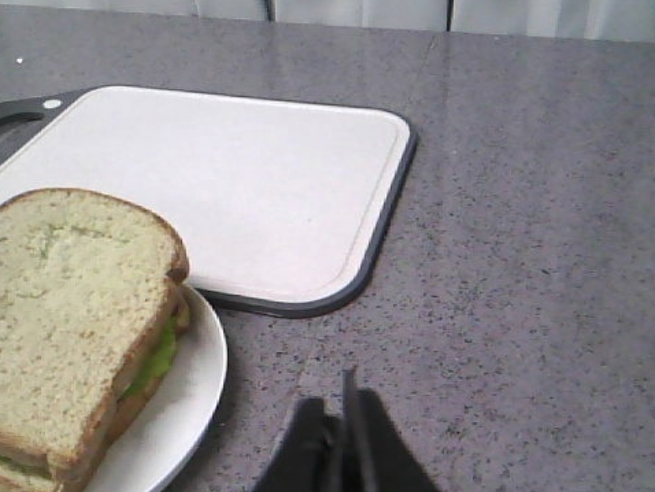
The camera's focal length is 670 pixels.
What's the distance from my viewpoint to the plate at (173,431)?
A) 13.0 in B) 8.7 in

A) 13.0 in

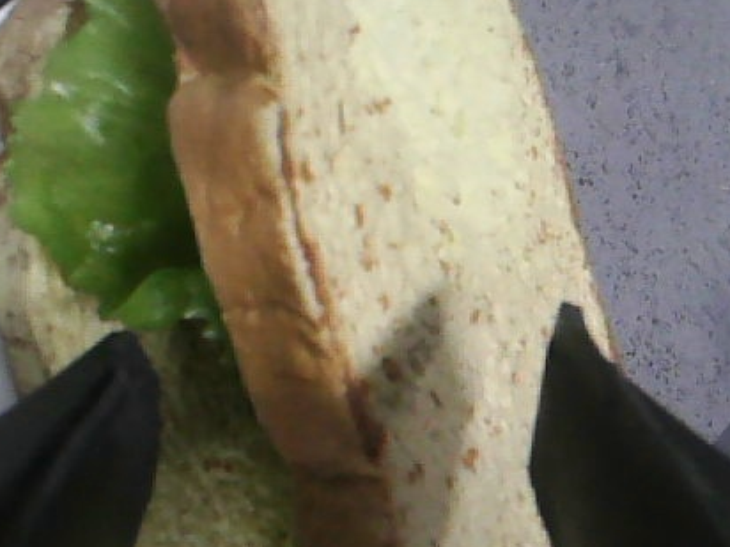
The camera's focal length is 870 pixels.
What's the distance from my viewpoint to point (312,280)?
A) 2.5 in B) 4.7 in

B) 4.7 in

